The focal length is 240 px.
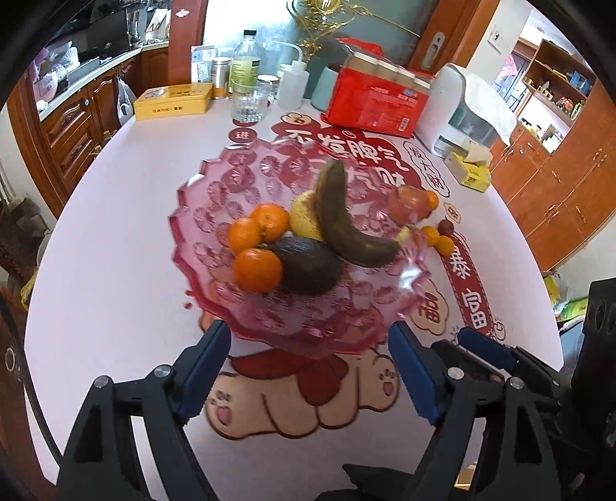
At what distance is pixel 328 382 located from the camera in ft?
0.712

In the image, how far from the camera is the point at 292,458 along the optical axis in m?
0.168

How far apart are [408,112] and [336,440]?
2.283 ft

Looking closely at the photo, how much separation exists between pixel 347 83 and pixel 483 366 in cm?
54.2

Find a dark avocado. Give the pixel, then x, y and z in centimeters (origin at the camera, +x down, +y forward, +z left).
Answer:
(308, 266), at (0.4, 21.8, -0.2)

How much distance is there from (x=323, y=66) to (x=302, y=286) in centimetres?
62.1

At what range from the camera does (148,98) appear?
35.0cm

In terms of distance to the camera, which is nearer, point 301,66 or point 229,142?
point 229,142

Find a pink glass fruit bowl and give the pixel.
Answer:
(216, 216)

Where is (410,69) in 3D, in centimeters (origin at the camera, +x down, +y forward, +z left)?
(-49.6, 41.6, -26.9)

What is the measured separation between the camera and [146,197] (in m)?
0.276

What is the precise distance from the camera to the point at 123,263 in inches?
8.73

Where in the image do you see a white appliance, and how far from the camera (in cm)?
[462, 112], 44.2 cm

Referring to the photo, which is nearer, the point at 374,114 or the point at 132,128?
the point at 132,128

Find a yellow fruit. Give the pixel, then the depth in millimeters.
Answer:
[302,216], 250 millimeters

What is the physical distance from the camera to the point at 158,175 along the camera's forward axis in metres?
0.301

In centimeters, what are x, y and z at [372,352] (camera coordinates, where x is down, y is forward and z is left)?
(10.2, 24.5, -7.4)

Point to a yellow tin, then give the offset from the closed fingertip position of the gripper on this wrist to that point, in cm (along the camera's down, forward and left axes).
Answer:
[173,102], offset (-38.2, 24.0, 29.0)

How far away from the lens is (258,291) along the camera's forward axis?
207 millimetres

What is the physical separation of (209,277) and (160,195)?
19.0 cm

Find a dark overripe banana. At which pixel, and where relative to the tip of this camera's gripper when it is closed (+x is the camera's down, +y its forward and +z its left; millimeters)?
[343,216], offset (-76, 84, -34)

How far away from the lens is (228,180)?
0.262 meters

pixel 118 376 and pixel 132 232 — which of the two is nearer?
pixel 118 376
